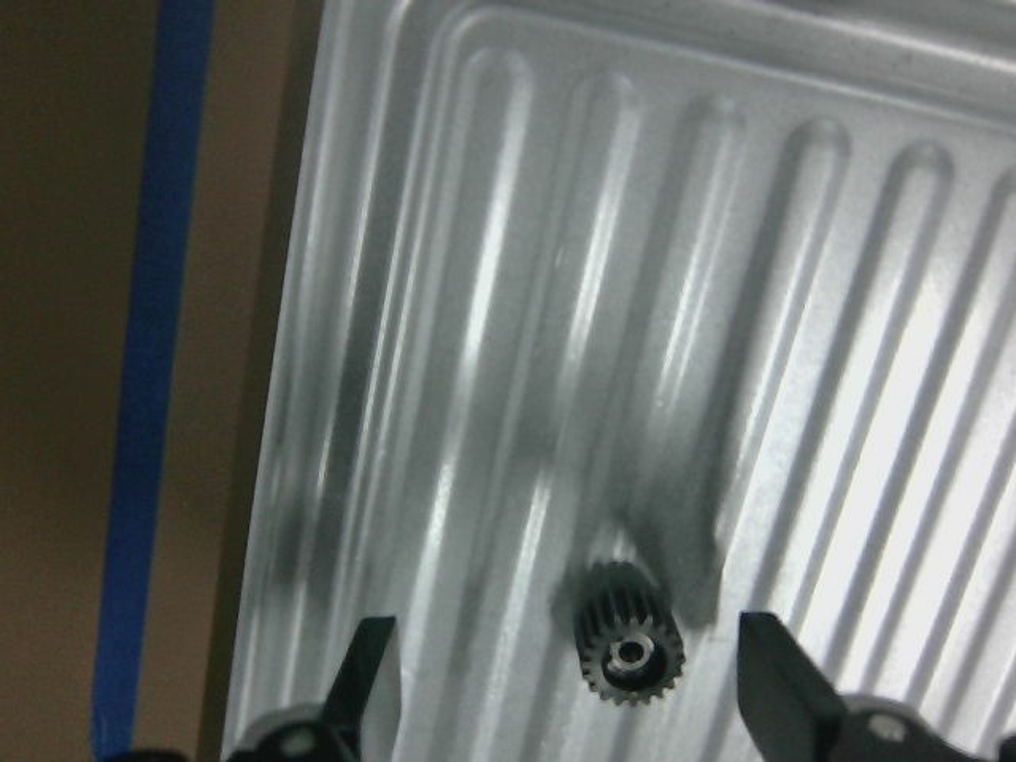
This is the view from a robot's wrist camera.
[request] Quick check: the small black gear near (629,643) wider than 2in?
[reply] no
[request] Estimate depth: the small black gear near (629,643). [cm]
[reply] 15cm
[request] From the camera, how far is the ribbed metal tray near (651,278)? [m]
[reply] 0.14m
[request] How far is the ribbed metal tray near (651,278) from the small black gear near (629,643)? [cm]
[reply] 7cm
